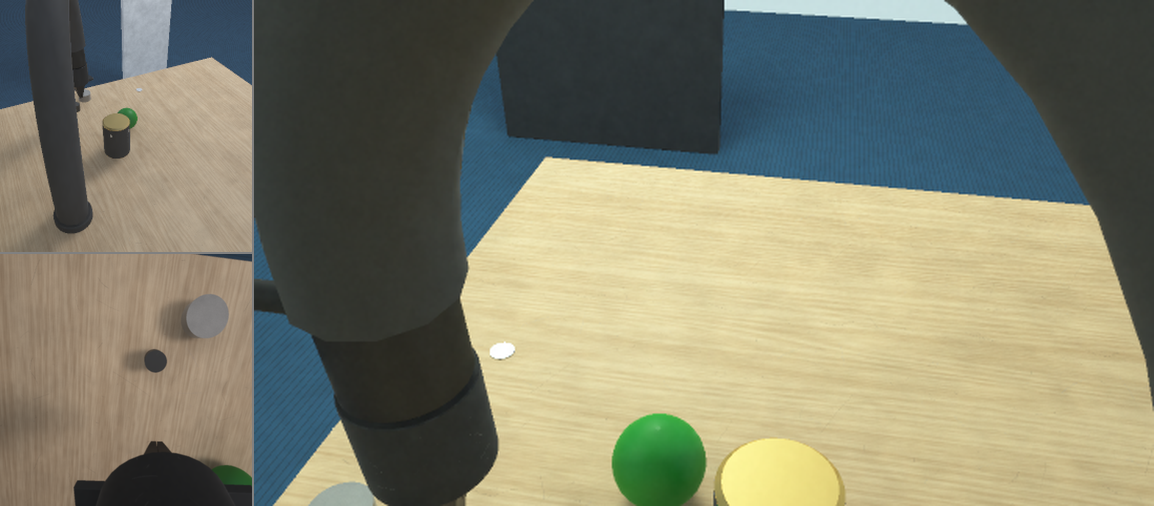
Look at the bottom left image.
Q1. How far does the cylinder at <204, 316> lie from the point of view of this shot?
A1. 17.8 cm

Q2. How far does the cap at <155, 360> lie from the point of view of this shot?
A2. 19.3 cm

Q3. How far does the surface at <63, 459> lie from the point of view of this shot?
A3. 26.0 cm

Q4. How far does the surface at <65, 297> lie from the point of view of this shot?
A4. 21.0 cm

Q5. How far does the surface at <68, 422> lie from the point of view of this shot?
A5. 24.6 cm

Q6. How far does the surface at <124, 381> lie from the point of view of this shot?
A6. 22.7 cm

